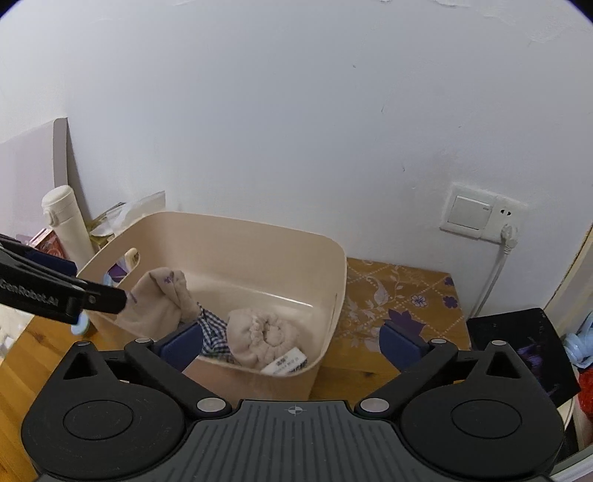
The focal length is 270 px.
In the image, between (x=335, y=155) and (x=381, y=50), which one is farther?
(x=335, y=155)

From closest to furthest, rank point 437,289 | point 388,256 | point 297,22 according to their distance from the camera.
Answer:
point 297,22, point 437,289, point 388,256

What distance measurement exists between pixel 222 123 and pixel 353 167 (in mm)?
219

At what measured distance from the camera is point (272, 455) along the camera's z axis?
4.3 cm

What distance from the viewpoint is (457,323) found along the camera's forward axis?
37.9cm

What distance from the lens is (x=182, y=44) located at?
1.029ft

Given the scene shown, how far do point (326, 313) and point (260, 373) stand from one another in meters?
0.202

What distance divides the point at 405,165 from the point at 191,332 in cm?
38.8

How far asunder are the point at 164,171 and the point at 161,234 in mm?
152

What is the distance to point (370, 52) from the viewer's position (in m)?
0.292

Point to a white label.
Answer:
(285, 365)

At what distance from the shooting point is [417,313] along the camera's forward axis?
1.300 feet

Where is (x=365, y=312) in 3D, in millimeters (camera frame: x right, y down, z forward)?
(107, 76, 400)

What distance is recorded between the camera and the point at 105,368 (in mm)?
64

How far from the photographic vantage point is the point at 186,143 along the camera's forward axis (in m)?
0.425

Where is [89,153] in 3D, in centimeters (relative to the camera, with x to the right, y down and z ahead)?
(-45.4, -23.9, 45.9)

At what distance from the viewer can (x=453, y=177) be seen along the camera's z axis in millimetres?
374

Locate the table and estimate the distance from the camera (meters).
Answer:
(400, 297), 0.424 meters

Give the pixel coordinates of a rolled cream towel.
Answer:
(259, 333)

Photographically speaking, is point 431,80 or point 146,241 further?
point 146,241
